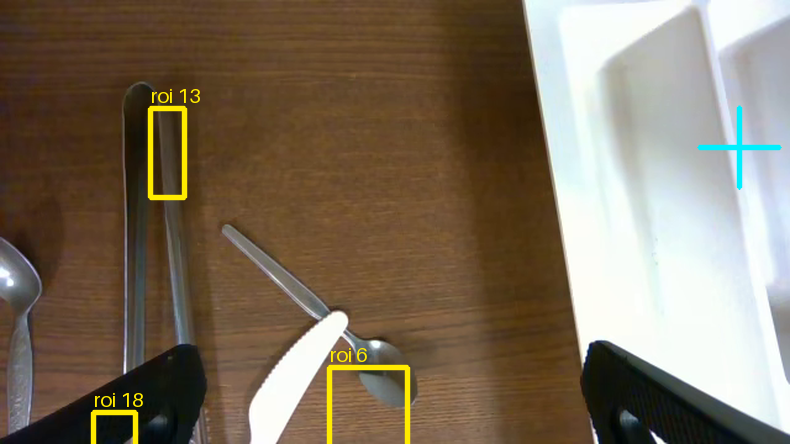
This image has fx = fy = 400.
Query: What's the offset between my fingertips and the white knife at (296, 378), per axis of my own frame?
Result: Left by 5.4 cm, down by 10.0 cm, forward by 8.8 cm.
